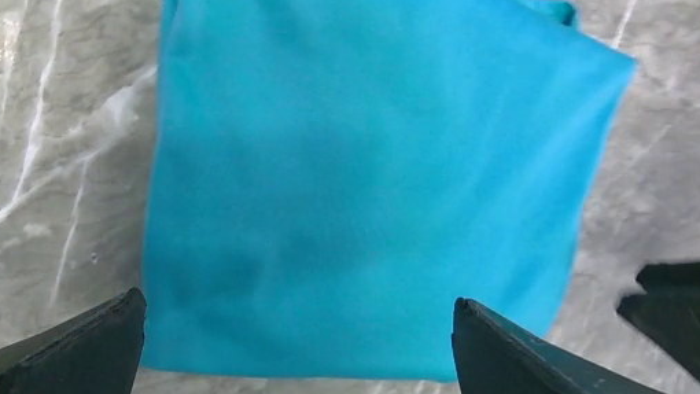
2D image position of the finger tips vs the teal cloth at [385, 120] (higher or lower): lower
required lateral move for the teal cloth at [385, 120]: right
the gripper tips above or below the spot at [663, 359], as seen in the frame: above
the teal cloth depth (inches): 9.3
